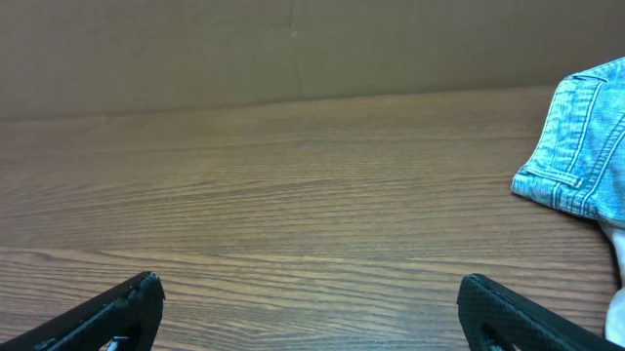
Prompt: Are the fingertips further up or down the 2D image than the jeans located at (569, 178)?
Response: In the 2D image, the fingertips appear further down.

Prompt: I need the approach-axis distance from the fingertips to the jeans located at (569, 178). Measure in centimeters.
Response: 19.0 centimeters.

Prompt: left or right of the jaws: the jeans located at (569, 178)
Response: Right for the jeans located at (569, 178).

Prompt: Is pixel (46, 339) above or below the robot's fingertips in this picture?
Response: Pixel (46, 339) appears below the robot's fingertips in the picture.

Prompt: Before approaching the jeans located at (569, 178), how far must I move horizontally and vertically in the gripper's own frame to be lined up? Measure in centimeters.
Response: Go 23.7 centimeters right and 5.2 centimeters down.

